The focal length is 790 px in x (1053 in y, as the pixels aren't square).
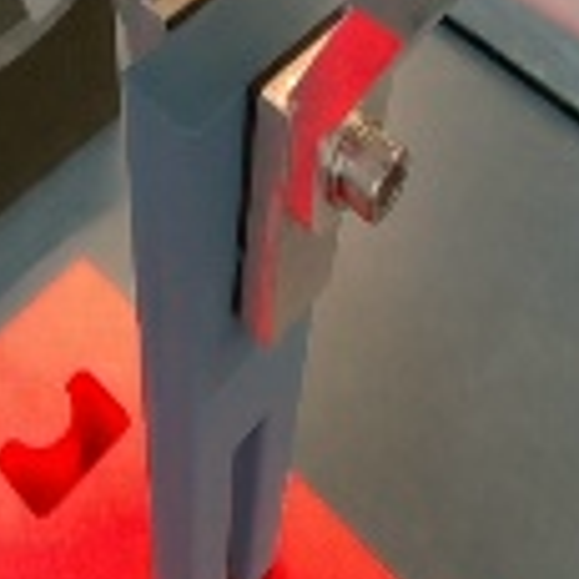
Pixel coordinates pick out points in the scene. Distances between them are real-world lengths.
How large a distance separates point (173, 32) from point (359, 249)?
0.256 meters

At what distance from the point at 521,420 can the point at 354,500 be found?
7.9cm

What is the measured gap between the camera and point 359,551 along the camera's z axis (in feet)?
0.809

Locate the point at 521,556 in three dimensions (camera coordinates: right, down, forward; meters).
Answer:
(0.088, 0.077, 0.309)

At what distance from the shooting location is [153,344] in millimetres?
148

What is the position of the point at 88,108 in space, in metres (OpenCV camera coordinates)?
(-0.100, -0.067, 0.390)

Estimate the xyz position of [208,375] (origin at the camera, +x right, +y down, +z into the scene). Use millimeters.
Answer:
(-16, 13, 155)

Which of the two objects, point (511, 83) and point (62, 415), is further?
point (511, 83)

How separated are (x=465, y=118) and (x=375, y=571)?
0.239m

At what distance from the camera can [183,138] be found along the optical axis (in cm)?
12.0

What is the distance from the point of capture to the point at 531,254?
39.0 centimetres

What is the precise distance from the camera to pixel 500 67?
1.502 feet

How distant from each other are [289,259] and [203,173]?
0.075 ft

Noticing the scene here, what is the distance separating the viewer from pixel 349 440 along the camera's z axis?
1.070ft

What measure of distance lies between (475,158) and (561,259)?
0.193ft

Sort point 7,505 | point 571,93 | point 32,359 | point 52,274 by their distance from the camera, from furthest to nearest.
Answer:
1. point 571,93
2. point 52,274
3. point 32,359
4. point 7,505

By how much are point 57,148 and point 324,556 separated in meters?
0.218

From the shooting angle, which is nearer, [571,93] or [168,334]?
[168,334]

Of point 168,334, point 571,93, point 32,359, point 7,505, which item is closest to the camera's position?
point 168,334

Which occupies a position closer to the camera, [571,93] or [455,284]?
[455,284]

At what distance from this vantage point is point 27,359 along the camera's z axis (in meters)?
0.269

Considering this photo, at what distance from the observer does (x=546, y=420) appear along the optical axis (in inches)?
13.49

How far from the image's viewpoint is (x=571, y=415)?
0.345m
